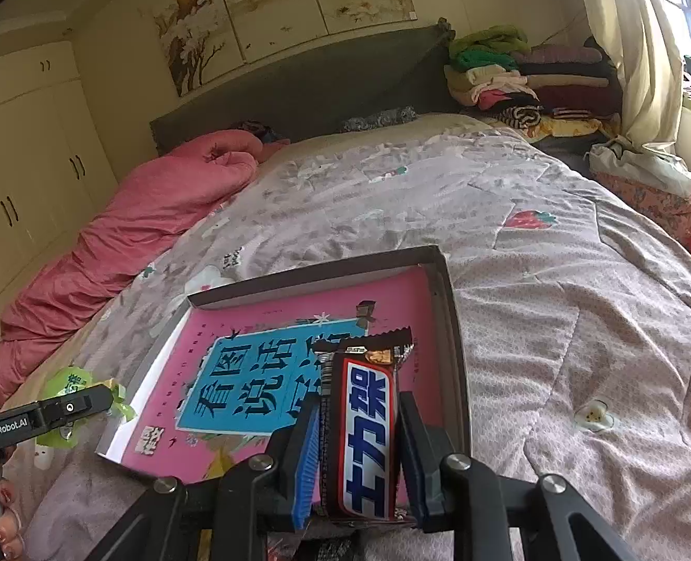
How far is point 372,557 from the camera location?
4.72 inches

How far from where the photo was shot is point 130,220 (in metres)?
0.65

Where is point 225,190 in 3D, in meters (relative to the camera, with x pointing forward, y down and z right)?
(0.896, -0.277, -0.360)

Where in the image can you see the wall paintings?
(282, 12)

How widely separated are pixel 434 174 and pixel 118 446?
2.174 feet

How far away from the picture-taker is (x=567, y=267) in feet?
0.82

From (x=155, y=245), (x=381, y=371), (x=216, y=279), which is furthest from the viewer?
(x=155, y=245)

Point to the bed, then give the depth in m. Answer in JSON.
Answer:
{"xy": [599, 320], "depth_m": 0.187}

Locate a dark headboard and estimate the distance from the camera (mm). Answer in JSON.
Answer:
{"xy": [312, 91], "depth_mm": 1743}

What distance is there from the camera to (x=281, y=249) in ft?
1.54

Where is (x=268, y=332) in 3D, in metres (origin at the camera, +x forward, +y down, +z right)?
(0.302, 0.049, -0.075)

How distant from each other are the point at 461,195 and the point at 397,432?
0.45 m

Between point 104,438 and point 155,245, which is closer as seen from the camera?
point 104,438

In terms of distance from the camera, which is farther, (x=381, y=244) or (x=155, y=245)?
(x=155, y=245)

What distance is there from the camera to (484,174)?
542 millimetres

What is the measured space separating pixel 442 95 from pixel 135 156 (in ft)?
7.89

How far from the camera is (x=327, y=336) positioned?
270 millimetres

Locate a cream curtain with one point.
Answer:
(641,53)

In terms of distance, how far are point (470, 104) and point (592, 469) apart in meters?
1.70

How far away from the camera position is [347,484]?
0.268 feet

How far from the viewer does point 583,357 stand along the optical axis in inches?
6.94
